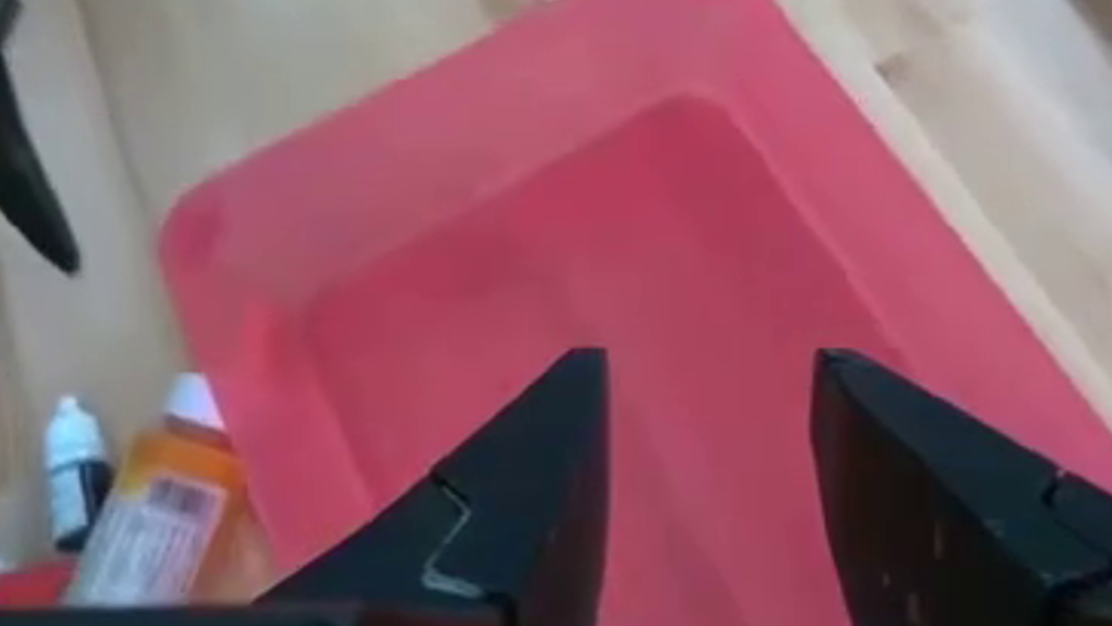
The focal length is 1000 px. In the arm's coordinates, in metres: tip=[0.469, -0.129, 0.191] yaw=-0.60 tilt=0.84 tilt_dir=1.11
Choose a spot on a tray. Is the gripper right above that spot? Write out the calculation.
Tray: at (673, 270)
Where the gripper would land: (776, 607)
Gap right in the image ≈ -0.027 m
Gap up in the image ≈ 0.104 m
Image right, in the arm's axes = (cos(yaw), sin(yaw)) = (cos(-0.60), sin(-0.60)) = (0.825, -0.565)
Image up, in the arm's axes = (-sin(yaw), cos(yaw)) = (0.565, 0.825)
Move = gap right * image right + gap up * image up = -0.027 * (0.825, -0.565) + 0.104 * (0.565, 0.825) = (0.036, 0.101) m
Goal = tip + move = (0.469, -0.129) + (0.036, 0.101) = (0.505, -0.028) m
Length of the move = sqrt(0.036^2 + 0.101^2) = 0.107 m
Lined up (within 0.02 m)? 0.107 >= 0.02, so no
